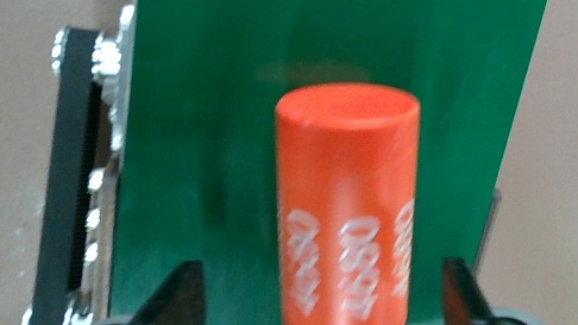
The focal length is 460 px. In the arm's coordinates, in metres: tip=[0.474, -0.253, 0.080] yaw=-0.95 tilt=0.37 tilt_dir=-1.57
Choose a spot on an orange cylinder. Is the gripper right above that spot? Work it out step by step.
Orange cylinder: at (347, 214)
Going straight down, the gripper lands at: (325, 274)
Error right in the picture ≈ 0.004 m
Error up in the picture ≈ 0.034 m
Picture right, in the arm's axes = (cos(yaw), sin(yaw)) = (cos(-0.95), sin(-0.95)) = (0.582, -0.813)
Picture up, in the arm's axes = (-sin(yaw), cos(yaw)) = (0.813, 0.582)
Move = error right * picture right + error up * picture up = 0.004 * (0.582, -0.813) + 0.034 * (0.813, 0.582) = (0.030, 0.017) m
Target = tip + move = (0.474, -0.253) + (0.030, 0.017) = (0.504, -0.236) m
Length of the move = sqrt(0.030^2 + 0.017^2) = 0.034 m
Lined up (within 0.02 m)? 0.034 >= 0.02, so no
